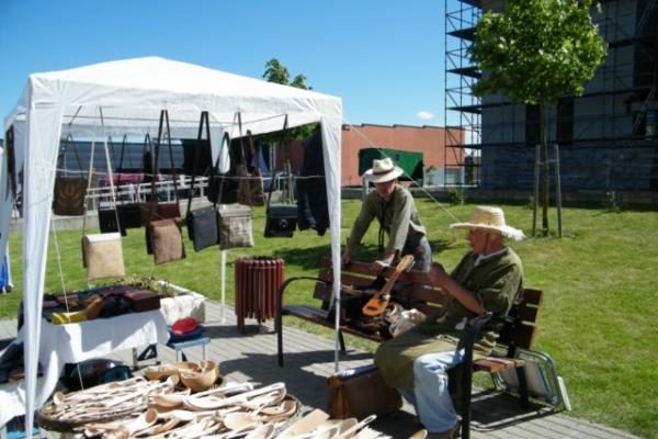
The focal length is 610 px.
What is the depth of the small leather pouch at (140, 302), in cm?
456.1
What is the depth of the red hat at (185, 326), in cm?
505.1
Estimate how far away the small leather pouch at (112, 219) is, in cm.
628.5
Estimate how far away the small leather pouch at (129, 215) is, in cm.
623.0
